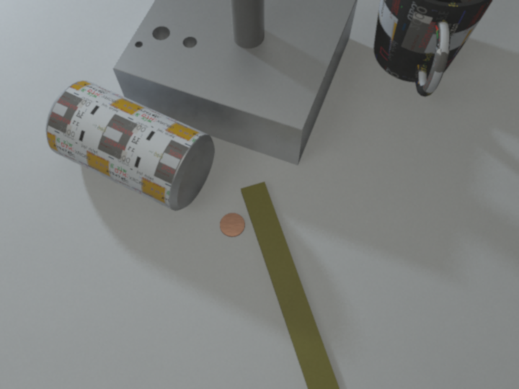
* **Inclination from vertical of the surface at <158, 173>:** 49 deg
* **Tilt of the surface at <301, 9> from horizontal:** 0 deg
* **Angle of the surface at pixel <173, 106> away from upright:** 0 deg
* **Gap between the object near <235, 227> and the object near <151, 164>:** 0.028 metres
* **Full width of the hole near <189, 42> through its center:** 0.012 metres
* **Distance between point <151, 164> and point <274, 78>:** 0.122 metres
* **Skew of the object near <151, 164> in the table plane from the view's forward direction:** 62 deg
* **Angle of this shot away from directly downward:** 24 deg
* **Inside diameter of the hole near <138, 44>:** 0.007 metres
